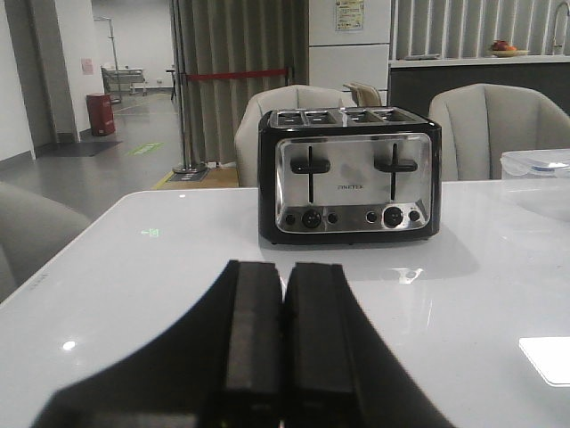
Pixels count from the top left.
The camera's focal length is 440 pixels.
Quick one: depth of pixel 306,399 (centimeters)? 7.0 centimeters
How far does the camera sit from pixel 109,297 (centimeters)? 52.7 centimeters
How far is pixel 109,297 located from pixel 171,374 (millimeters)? 506 millimeters
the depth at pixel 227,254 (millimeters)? 630 millimeters
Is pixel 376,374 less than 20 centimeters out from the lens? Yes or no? yes
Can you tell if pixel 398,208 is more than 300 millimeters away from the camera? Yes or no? yes
